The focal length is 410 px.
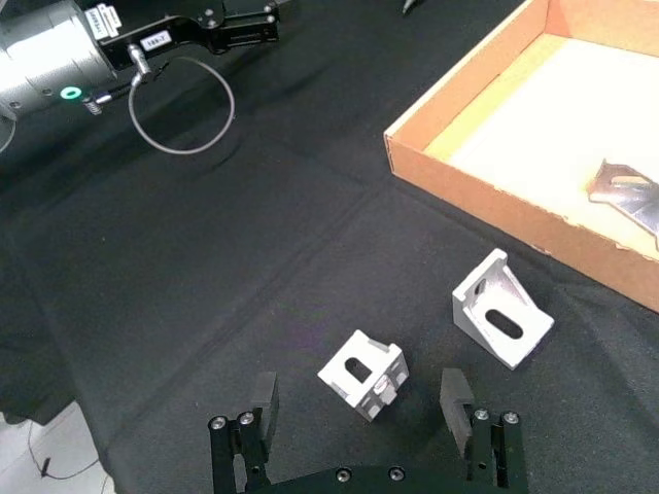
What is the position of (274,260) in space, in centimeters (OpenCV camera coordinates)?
(-3.9, 0.9, 29.2)

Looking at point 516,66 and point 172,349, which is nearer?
point 172,349

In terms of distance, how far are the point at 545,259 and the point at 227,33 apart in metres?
0.269

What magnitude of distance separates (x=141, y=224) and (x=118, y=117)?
18.0cm

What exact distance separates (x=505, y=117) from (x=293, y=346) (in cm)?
23.0

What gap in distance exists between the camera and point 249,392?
24.4cm

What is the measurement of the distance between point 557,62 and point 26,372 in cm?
123.5

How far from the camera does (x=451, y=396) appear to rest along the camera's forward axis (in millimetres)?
145

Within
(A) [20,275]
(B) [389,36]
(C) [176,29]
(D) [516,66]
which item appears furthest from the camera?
(B) [389,36]

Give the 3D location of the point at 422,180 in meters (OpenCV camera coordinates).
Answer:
(0.066, -0.047, 0.284)

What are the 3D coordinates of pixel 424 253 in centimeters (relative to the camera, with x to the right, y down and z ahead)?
(6.2, 0.4, 26.4)

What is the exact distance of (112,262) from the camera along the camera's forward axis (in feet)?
1.094

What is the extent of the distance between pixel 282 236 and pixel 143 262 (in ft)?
0.389

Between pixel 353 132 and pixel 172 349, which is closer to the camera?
pixel 172 349

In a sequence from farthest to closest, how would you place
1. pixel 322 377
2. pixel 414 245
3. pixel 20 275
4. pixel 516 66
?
pixel 20 275 > pixel 516 66 > pixel 414 245 > pixel 322 377

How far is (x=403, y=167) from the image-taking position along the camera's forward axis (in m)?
0.289

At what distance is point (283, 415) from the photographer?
0.758ft

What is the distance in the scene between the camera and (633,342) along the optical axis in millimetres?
205

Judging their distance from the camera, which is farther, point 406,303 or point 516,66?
point 516,66

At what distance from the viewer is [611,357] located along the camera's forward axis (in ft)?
0.668

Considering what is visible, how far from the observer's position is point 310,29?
0.455 meters

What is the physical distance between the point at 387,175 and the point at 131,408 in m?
0.239

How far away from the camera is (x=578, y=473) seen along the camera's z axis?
0.598 ft
